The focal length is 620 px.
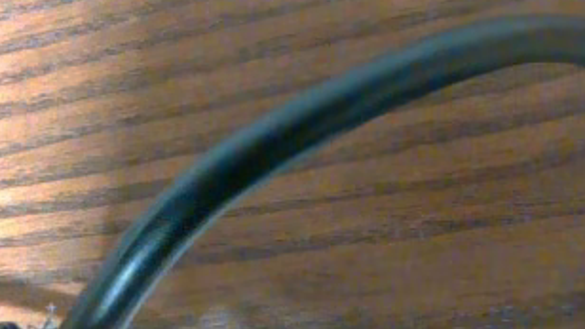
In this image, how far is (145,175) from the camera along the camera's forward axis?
11.7 cm

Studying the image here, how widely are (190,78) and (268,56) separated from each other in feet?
0.05

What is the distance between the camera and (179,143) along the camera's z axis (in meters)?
0.12

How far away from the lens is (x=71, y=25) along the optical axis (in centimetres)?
12.1

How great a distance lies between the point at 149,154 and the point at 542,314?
0.07 metres

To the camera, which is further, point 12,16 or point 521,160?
point 12,16

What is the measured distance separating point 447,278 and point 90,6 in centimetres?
8.3

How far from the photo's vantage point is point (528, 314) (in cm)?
9.9

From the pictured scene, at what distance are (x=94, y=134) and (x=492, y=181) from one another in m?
0.07

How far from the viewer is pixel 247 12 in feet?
0.37

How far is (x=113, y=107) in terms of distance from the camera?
0.12 metres

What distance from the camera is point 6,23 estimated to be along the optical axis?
125 mm

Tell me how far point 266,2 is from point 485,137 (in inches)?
1.78

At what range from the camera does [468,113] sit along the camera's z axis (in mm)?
102

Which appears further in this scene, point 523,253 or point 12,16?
point 12,16

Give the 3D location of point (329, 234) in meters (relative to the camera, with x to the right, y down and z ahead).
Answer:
(0.007, 0.012, 0.108)

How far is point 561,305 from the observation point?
9.8 centimetres

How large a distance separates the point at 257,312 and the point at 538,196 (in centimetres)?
5.3

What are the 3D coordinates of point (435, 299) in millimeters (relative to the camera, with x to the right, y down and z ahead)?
(24, 23, 103)

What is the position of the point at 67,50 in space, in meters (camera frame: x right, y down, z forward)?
(-0.043, -0.022, 0.121)
